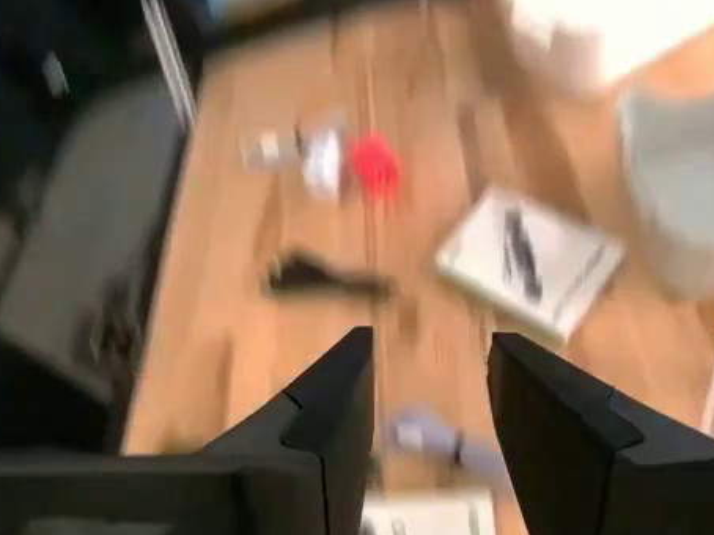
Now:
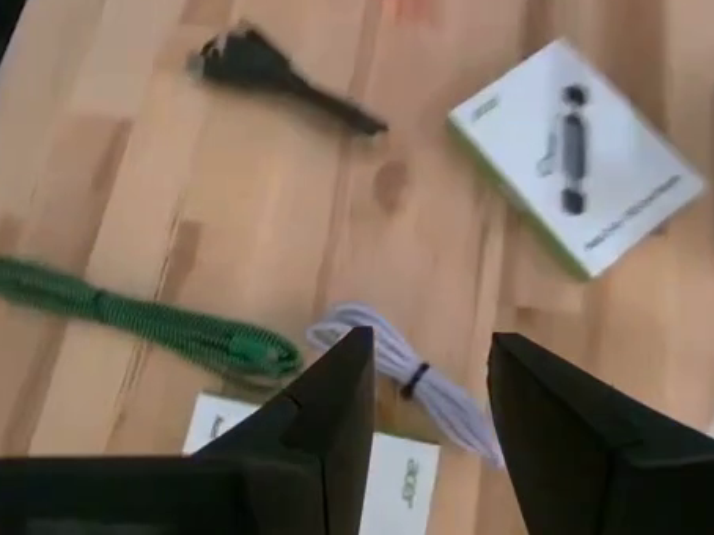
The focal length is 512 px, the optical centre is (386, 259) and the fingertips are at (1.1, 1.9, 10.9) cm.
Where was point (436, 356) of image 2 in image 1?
[469, 424]
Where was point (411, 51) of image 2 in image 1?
[400, 232]
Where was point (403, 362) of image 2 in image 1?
[447, 436]
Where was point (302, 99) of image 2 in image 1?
[337, 284]
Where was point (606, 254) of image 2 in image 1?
[568, 319]
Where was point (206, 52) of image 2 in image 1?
[270, 271]
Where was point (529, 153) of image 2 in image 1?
[494, 270]
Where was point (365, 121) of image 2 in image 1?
[382, 289]
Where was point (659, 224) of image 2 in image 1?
[602, 287]
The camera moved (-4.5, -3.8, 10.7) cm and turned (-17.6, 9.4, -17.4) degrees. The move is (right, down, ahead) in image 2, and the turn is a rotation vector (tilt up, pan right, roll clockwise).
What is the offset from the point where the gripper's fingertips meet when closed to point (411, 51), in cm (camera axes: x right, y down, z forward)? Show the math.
Same point in image 1: (400, 232)
Lens distortion: small
Without the rotation = (400, 232) rotated by (17.6, -9.4, 17.4) degrees = (348, 60)
Parallax in x = 348 - 411 = -63 px
Pixels from centre = 348 - 386 = -38 px
Depth = (focal length · move right - pixels from centre · move ahead) / parallax = (512 · (-4.5) - (-38) · 10.7) / (-63) = (-2304 - (-406.6)) / (-63) = -1897.4 / (-63) = 30.1 cm
Right of the camera = (x - centre x) · depth / focal length = (411 - 386) · 30.1 / 512 = 1.5 cm
Down from the camera = (y - centre y) · depth / focal length = (51 - 259) · 30.1 / 512 = -12.2 cm
Offset = (right, down, depth) - fingertips = (1.5, -12.2, 30.1) - (1.1, 1.9, 10.9) = (0.4, -14.1, 19.2) cm
Between the fingers? no
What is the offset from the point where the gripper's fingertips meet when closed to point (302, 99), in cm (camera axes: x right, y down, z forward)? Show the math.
Same point in image 1: (337, 284)
Lens distortion: small
Without the rotation = (337, 284) rotated by (17.6, -9.4, 17.4) degrees = (266, 93)
Parallax in x = 266 - 302 = -36 px
Pixels from centre = 266 - 386 = -120 px
Depth = (focal length · move right - pixels from centre · move ahead) / parallax = (512 · (-4.5) - (-120) · 10.7) / (-36) = (-2304 - (-1284)) / (-36) = -1020 / (-36) = 28.3 cm
Right of the camera = (x - centre x) · depth / focal length = (302 - 386) · 28.3 / 512 = -4.6 cm
Down from the camera = (y - centre y) · depth / focal length = (99 - 259) · 28.3 / 512 = -8.8 cm
Offset = (right, down, depth) - fingertips = (-4.6, -8.8, 28.3) - (1.1, 1.9, 10.9) = (-5.7, -10.7, 17.4) cm
Between the fingers? no
